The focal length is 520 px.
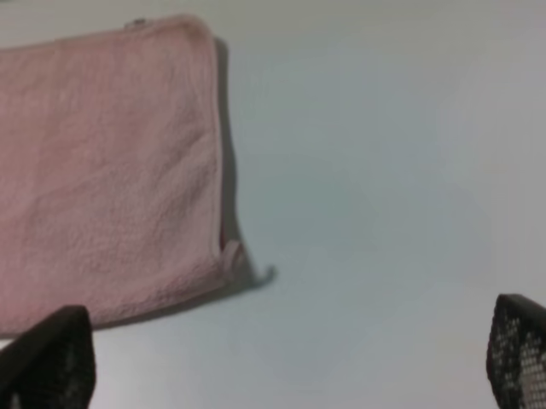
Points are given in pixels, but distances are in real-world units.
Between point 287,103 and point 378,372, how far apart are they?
10.07 inches

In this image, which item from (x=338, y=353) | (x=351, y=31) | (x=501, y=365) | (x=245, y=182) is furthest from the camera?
(x=351, y=31)

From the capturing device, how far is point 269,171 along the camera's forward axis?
1.468ft

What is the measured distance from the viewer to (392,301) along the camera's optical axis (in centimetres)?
37.5

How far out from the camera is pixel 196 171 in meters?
0.43

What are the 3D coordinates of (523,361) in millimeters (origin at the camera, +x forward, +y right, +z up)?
(98, 46, -29)

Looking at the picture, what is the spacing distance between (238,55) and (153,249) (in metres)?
0.23

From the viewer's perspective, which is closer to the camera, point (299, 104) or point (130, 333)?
point (130, 333)

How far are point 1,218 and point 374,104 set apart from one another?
1.097ft

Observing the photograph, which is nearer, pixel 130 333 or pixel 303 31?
pixel 130 333

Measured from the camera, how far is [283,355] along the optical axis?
36.2cm

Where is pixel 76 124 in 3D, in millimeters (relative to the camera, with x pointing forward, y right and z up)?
(484, -184, 75)

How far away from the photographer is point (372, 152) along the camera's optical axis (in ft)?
1.47

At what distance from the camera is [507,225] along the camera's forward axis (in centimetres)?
39.8

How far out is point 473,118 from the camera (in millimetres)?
456

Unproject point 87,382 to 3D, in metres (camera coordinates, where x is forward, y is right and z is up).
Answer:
(0.105, -0.038, -0.035)

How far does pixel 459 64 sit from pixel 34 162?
0.40m

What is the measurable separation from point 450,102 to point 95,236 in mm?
325

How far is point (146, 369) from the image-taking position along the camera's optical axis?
1.204 feet

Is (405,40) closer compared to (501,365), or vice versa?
(501,365)

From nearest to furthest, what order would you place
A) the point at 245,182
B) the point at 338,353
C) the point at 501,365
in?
the point at 501,365
the point at 338,353
the point at 245,182

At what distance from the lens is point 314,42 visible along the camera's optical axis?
1.733ft

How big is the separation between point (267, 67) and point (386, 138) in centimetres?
14.4
